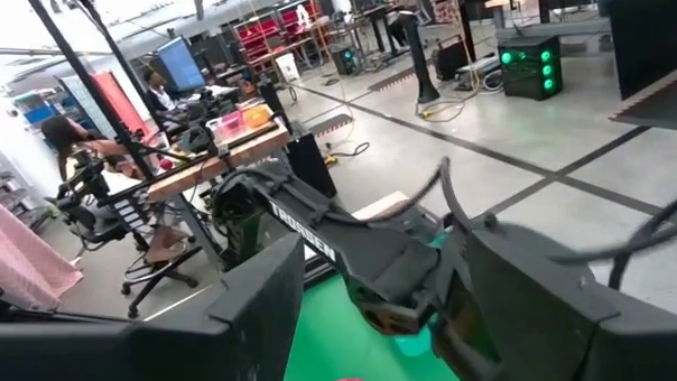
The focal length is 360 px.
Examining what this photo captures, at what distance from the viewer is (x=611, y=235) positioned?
164.1 cm

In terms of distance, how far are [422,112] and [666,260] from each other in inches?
111.06

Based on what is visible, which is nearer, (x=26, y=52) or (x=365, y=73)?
(x=26, y=52)

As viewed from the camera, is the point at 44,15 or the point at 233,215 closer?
the point at 233,215

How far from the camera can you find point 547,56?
3.050 meters

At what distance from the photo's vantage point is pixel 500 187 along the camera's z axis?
7.480ft

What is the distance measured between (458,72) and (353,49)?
6.868 ft

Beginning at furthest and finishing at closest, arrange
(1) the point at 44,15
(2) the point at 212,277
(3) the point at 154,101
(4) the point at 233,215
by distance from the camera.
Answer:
(3) the point at 154,101
(2) the point at 212,277
(1) the point at 44,15
(4) the point at 233,215

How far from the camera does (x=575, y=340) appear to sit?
6.1 centimetres

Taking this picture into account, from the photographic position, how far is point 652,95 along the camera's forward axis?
255.2 cm

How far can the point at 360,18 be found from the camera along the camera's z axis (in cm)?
543.7

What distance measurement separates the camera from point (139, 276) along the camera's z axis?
2812 millimetres

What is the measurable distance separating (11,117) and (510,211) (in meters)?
5.764

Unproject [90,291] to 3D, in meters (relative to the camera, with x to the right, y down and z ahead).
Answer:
(-2.025, 0.828, 2.985)

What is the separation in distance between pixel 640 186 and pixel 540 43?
5.543 feet

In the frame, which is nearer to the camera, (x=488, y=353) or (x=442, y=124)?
(x=488, y=353)

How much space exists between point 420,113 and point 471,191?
181.2 cm

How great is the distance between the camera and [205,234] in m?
2.083

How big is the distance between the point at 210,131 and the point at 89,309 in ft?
5.939

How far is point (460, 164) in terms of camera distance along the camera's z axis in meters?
2.722

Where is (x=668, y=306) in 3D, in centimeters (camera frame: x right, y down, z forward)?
(119.1, 41.8, 128.7)

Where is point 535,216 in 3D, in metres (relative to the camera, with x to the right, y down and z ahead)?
(1.058, 0.141, 1.933)

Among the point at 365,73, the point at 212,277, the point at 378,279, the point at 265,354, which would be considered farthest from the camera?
the point at 365,73
